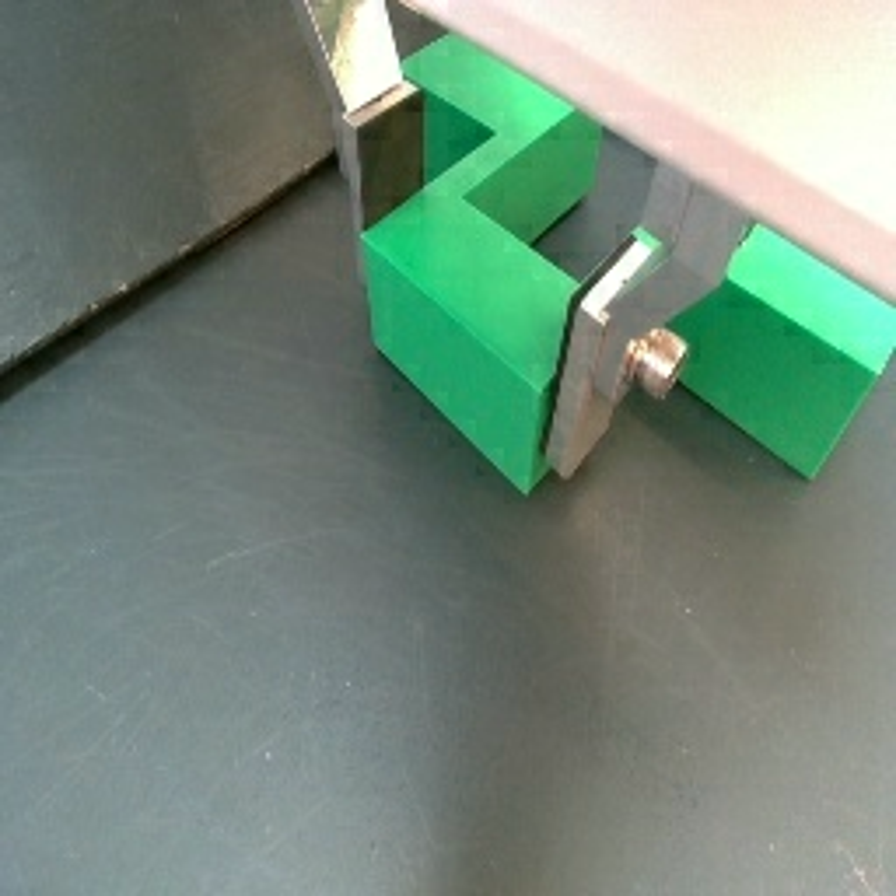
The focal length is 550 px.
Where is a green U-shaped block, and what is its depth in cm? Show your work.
Pixel: (463, 302)
Edge pixels: (364, 242), (567, 277)
Apparent span = sqrt((567 - 364)**2 + (277 - 242)**2) = 206 px
True span ~ 5.9 cm
Distance = focal length * true span / apparent span = 550 * 5.9 / 206 = 15.8 cm
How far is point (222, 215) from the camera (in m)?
0.19
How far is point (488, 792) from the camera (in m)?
0.11
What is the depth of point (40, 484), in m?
0.15
